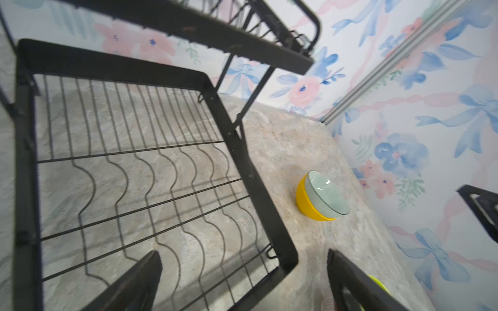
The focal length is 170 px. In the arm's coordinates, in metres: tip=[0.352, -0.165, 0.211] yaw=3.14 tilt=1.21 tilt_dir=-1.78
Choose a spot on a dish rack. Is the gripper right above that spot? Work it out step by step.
Dish rack: at (139, 180)
Where the gripper would land: (174, 288)
Offset right in the picture: about -0.085 m
Offset up in the picture: about 0.123 m
Picture right, in the arm's axes = (cos(yaw), sin(yaw)) = (cos(3.14), sin(3.14)) = (-1.000, 0.002)
Picture up, in the arm's axes = (-sin(yaw), cos(yaw)) = (-0.002, -1.000)
Move = offset right * picture right + offset up * picture up = -0.085 * (-1.000, 0.002) + 0.123 * (-0.002, -1.000) = (0.085, -0.123) m
Goal = tip + move = (0.352, -0.165) + (0.085, -0.123) = (0.437, -0.288) m
Length of the move = sqrt(0.085^2 + (-0.123)^2) = 0.150 m
Lined up (within 0.02 m)? 0.150 >= 0.02, so no
